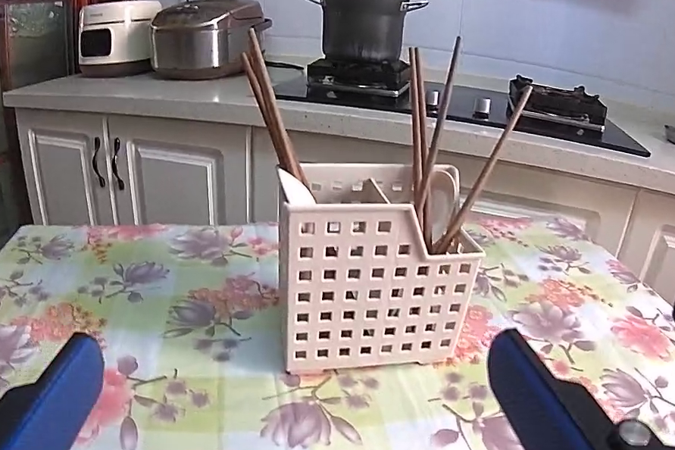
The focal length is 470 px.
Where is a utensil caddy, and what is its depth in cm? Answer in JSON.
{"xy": [377, 280], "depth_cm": 32.2}
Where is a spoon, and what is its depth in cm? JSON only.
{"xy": [293, 185], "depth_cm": 30.1}
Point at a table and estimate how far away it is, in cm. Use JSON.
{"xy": [160, 388], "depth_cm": 33.2}
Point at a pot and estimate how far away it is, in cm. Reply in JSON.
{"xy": [362, 21], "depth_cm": 95.4}
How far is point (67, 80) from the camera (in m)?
1.250
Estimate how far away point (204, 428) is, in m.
0.300
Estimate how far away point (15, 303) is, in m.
0.411
